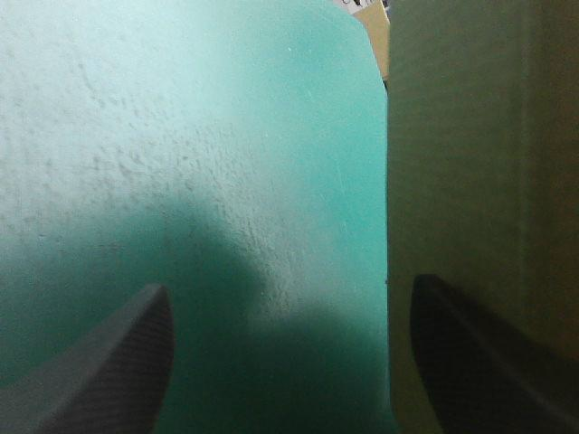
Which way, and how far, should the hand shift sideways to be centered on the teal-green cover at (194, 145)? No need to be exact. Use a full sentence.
Seen from the wrist camera, the teal-green cover is offset from the fingertips by 3 inches to the left.
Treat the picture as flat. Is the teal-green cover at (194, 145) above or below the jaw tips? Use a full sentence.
In the picture, the teal-green cover at (194, 145) is above the jaw tips.
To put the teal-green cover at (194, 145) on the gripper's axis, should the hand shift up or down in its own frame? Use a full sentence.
To aim directly at the teal-green cover at (194, 145), the end effector must shift, in its own frame, down.
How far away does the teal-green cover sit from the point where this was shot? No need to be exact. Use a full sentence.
Relative to the camera, the teal-green cover sits at a depth of 15 inches.
